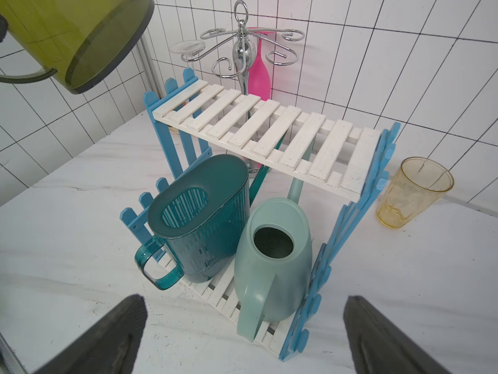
The along-axis distance from the fingertips to the dark teal container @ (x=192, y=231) works out to 151 mm.
The distance separating the yellowish tumbler @ (x=418, y=192) from the fingertips is 423 mm.
The side-to-side move that centers the gripper on the dark teal container is 71 mm left.
